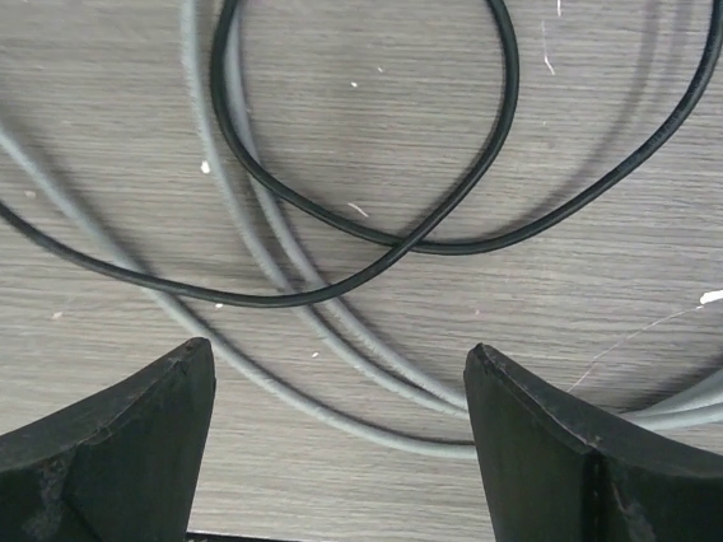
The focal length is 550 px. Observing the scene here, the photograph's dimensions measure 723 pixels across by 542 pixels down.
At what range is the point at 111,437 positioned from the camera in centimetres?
8.3

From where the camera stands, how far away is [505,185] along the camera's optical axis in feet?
0.765

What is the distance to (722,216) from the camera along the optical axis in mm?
235

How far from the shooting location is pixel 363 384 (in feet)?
0.848

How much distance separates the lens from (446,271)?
24.3 cm

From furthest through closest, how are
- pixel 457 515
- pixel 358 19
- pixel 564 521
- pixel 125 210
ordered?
pixel 457 515, pixel 125 210, pixel 358 19, pixel 564 521

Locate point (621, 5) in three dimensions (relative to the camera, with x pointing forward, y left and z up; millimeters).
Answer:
(215, -100, 102)

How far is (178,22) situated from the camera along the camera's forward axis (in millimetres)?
219

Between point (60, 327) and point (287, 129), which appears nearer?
point (287, 129)

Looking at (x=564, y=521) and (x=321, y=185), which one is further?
(x=321, y=185)

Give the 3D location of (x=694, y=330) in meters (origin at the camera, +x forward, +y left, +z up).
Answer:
(0.249, -0.150, -0.027)

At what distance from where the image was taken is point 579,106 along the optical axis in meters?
0.225

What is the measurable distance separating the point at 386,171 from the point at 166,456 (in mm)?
155

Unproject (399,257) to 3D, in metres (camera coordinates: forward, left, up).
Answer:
(0.232, -0.016, 0.005)

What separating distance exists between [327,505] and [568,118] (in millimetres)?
213

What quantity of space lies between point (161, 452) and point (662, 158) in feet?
0.725

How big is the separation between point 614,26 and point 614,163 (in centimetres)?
5.3

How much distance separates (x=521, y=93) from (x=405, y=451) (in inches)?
6.71

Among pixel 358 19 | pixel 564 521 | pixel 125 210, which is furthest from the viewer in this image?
pixel 125 210

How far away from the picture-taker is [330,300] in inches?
9.59

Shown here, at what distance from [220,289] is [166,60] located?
0.321 ft

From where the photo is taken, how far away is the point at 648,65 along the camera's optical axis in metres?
0.221

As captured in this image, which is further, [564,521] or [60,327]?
[60,327]
